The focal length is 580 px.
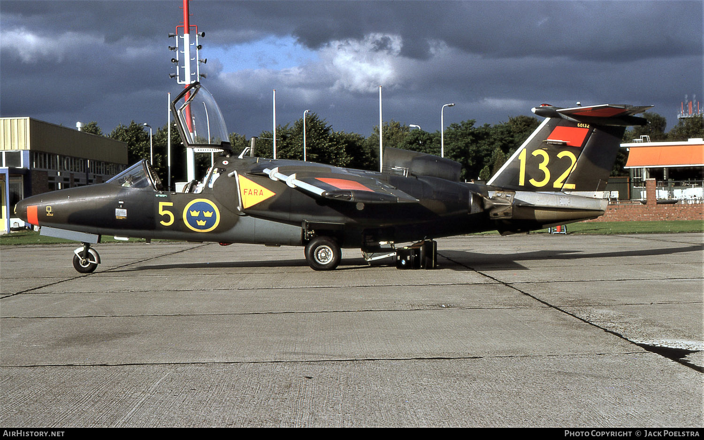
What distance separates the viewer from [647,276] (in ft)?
36.3

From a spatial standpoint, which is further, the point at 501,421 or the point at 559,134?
the point at 559,134

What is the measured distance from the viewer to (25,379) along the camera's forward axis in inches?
197

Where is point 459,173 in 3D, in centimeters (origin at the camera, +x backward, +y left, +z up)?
(-1357, -253, 110)

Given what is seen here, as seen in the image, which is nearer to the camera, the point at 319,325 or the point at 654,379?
the point at 654,379

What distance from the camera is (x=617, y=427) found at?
3752 mm

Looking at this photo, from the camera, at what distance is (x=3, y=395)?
456cm

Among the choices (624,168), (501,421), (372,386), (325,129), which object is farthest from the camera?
(624,168)

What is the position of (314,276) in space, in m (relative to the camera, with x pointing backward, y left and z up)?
(-11.88, 0.78, -1.17)

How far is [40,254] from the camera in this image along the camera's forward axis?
1861cm

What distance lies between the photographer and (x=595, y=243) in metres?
19.2

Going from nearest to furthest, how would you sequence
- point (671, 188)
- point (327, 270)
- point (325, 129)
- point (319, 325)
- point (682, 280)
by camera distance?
point (319, 325) < point (682, 280) < point (327, 270) < point (671, 188) < point (325, 129)

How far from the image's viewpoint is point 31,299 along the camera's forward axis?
9.35 m

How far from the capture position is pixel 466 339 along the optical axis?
6.27 meters

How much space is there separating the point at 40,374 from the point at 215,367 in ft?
5.03

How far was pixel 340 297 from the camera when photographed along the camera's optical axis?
366 inches

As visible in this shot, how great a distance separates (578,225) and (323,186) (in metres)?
24.6

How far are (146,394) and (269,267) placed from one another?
369 inches

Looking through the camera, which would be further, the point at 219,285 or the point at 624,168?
the point at 624,168

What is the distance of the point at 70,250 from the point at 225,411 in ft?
60.2

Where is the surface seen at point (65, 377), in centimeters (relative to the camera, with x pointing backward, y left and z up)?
(-504, 249, -137)

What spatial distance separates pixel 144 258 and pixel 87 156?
1252 inches

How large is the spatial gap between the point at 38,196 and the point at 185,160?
161 feet
